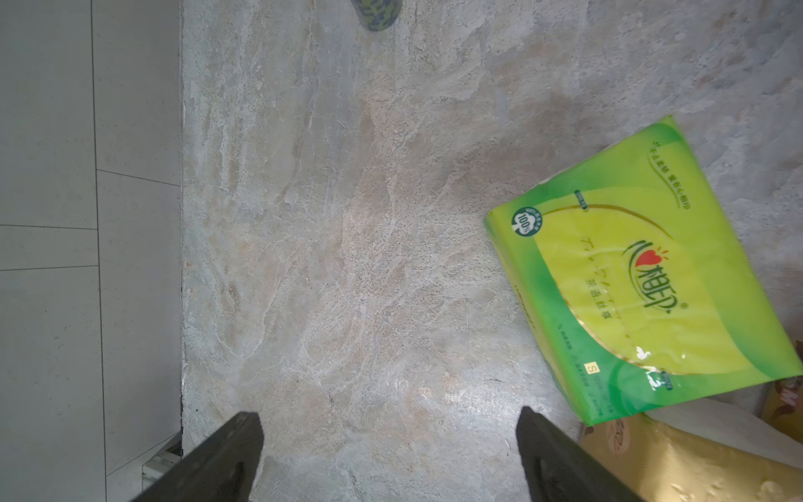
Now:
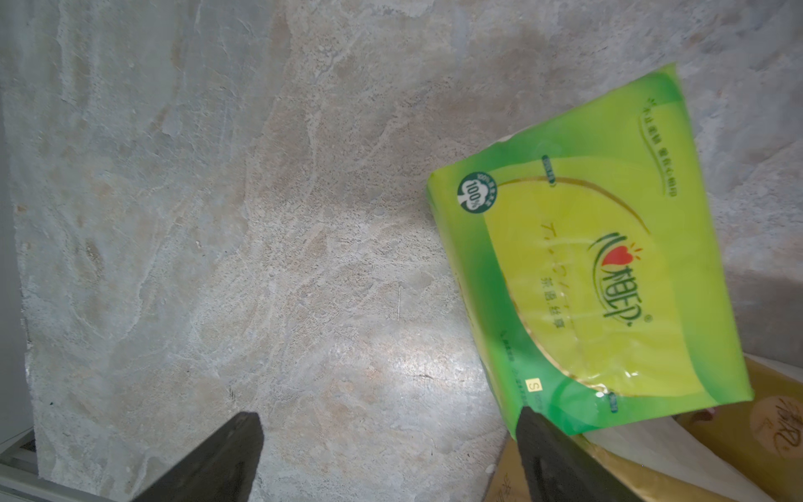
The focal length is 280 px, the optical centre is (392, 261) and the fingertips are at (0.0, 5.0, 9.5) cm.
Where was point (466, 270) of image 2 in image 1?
[524, 280]
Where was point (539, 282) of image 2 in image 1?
[584, 283]
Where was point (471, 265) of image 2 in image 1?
[527, 275]
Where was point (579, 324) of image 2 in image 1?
[623, 314]
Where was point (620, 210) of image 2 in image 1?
[643, 223]
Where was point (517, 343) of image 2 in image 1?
[572, 333]
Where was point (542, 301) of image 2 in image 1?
[589, 298]
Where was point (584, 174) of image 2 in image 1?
[610, 200]
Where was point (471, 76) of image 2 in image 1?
[513, 134]
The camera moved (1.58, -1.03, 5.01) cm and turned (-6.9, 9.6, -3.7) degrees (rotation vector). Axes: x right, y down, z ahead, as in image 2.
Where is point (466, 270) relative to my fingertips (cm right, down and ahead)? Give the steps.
In image 1: (524, 280)
Lens distortion: small, but non-square pixels can throw off triangulation
Depth ≈ 12.4 cm
Right of the camera = (x − centre x) × depth / focal length = (466 − 392) × 12.4 / 280 = 3.3 cm
Down from the camera = (y − centre y) × depth / focal length = (270 − 261) × 12.4 / 280 = 0.4 cm
Offset = (right, down, depth) − fingertips = (3.3, 0.4, 12.4) − (0.0, 5.0, 9.5) = (3.3, -4.6, 2.9) cm
Between the fingers? no
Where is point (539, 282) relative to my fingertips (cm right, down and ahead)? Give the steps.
In image 1: (584, 283)
Lens distortion: small
Corrected for the turn = (584, 283) rotated by (6.9, -9.6, 3.7) degrees = (520, 258)
Parallax in y = 258 − 282 = -24 px
Pixels from centre = 258 − 261 = -3 px
Depth = (focal length × move down − pixels from centre × move ahead) / parallax = (280 × (-1.03) − (-3) × 5.01) / (-24) = (-288.4 − (-15.03)) / (-24) = -273.37 / (-24) = 11.4 cm
Right of the camera = (x − centre x) × depth / focal length = (539 − 392) × 11.4 / 280 = 6.0 cm
Down from the camera = (y − centre y) × depth / focal length = (282 − 261) × 11.4 / 280 = 0.9 cm
Offset = (right, down, depth) − fingertips = (6.0, 0.9, 11.4) − (0.0, 5.0, 9.5) = (6.0, -4.1, 1.9) cm
Between the fingers? no
